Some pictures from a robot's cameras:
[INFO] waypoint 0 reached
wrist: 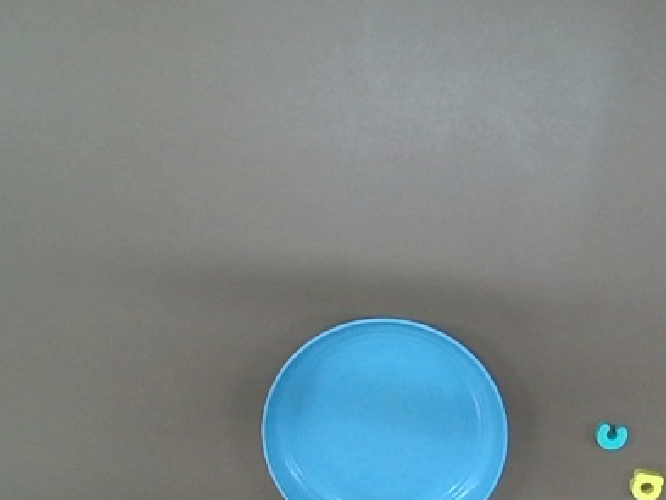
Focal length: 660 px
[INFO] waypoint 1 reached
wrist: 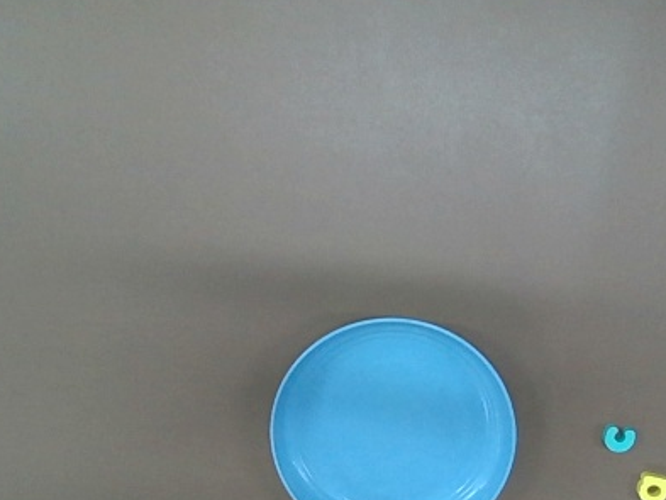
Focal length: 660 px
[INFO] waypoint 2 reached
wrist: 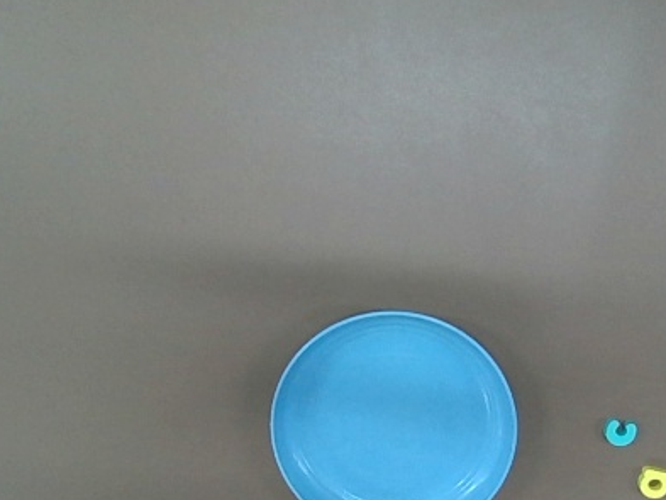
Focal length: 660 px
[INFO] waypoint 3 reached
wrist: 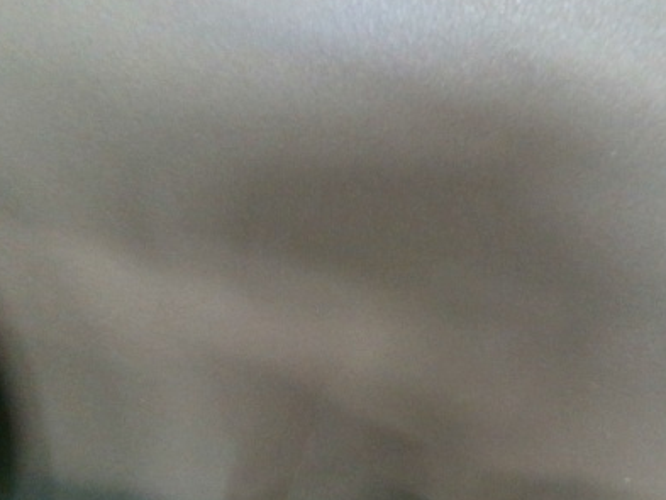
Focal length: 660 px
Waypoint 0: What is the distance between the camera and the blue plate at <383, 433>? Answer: 53.7 centimetres
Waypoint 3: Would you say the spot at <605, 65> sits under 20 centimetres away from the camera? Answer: Yes
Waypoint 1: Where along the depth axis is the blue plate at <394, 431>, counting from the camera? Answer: 53.6 centimetres
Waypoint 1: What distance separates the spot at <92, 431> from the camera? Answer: 57.4 centimetres
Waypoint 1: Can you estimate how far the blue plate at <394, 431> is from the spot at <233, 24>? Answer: 34.4 centimetres
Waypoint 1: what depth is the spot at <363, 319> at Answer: 53.3 centimetres
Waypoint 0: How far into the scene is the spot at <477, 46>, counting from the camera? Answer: 50.0 centimetres
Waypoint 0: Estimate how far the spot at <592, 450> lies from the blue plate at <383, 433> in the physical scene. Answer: 17.6 centimetres
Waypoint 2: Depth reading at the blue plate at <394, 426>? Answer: 53.5 centimetres
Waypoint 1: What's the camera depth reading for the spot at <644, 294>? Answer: 50.3 centimetres
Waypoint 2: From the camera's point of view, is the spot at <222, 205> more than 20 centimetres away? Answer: Yes
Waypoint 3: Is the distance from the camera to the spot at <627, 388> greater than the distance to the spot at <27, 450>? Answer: No
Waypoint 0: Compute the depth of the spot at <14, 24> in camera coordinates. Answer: 54.2 centimetres
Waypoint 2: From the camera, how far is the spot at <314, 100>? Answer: 51.6 centimetres
